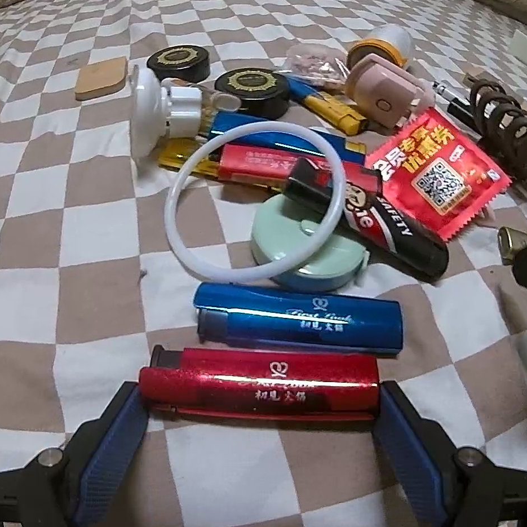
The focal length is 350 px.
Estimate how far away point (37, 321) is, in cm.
12.7
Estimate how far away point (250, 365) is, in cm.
11.1
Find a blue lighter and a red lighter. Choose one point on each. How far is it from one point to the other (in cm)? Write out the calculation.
Blue lighter: pixel (297, 319), depth ≈ 12.5 cm
Red lighter: pixel (260, 385), depth ≈ 10.8 cm
Difference across the image ≈ 2.4 cm
Depth difference = 12.5 - 10.8 = 1.7 cm
Straight-line distance = √(difference across the image² + depth difference²) = √(2.4² + 1.7²) = 2.9 cm
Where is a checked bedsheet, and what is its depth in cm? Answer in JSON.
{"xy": [34, 224], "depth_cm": 15.1}
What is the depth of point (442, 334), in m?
0.132
